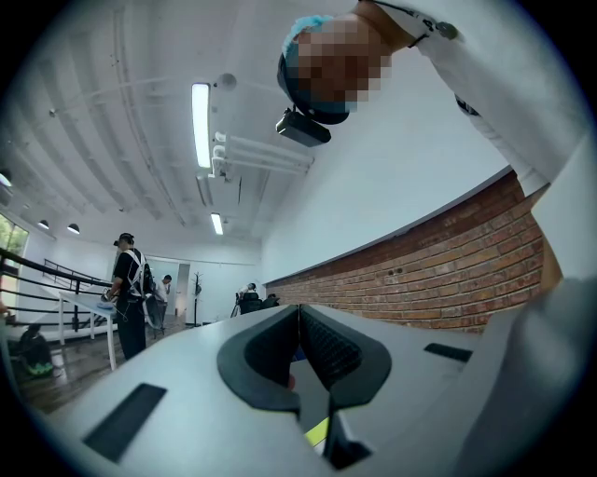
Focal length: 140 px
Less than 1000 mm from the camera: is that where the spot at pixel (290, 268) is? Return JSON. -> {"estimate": false}
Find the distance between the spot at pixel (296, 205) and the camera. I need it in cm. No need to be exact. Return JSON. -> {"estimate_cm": 246}
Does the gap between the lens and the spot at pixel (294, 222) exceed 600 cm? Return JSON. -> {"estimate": false}
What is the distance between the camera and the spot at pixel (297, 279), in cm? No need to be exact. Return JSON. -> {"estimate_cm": 242}
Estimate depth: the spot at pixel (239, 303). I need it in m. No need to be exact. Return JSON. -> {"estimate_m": 2.84}
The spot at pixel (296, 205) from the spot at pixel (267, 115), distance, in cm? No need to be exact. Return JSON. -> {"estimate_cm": 153}
